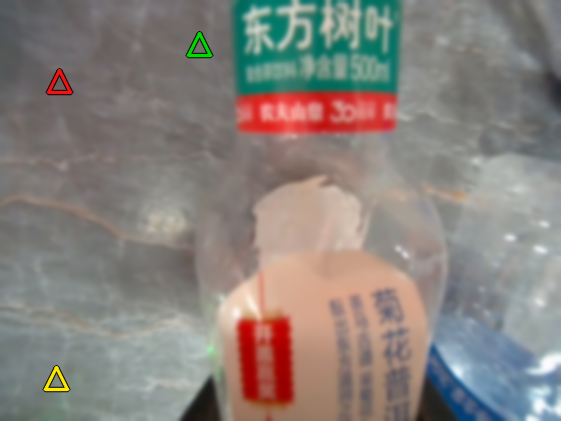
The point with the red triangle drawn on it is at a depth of 102 mm.
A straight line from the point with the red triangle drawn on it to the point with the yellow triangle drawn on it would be 112 mm long.
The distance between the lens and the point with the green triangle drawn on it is 99 mm.
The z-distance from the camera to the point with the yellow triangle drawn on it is 133 mm.
